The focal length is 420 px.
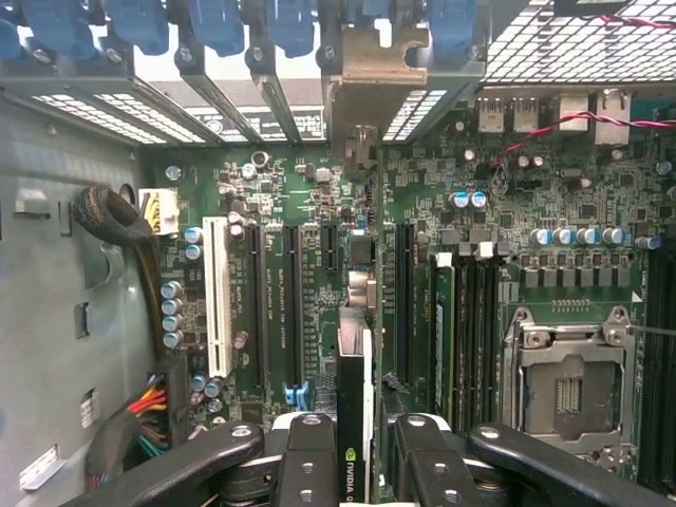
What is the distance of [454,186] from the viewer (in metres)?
0.229

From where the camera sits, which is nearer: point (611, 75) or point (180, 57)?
point (180, 57)

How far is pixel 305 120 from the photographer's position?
0.602ft

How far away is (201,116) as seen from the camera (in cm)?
16.7

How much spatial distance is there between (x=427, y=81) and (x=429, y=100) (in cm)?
2.3

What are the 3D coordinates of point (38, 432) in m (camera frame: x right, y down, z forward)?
(-0.107, 0.062, 0.147)

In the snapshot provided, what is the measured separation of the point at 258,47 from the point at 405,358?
0.573 feet

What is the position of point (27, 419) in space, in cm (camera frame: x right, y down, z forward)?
(-10.7, 5.6, 14.3)

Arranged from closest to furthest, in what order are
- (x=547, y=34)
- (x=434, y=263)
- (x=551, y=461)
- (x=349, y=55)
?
1. (x=551, y=461)
2. (x=349, y=55)
3. (x=547, y=34)
4. (x=434, y=263)

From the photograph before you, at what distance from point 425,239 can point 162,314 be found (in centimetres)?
15.2

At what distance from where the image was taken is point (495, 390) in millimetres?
235

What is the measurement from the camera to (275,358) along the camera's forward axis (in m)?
0.235

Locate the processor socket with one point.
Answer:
[570,386]

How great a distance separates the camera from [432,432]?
0.335 feet

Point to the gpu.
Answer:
[356,350]

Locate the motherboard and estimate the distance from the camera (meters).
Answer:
[528,202], 0.229 meters

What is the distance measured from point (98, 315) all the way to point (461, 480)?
0.558ft

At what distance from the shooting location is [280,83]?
0.129 m

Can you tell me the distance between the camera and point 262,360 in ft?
0.762

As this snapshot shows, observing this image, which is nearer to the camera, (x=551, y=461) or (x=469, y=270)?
(x=551, y=461)
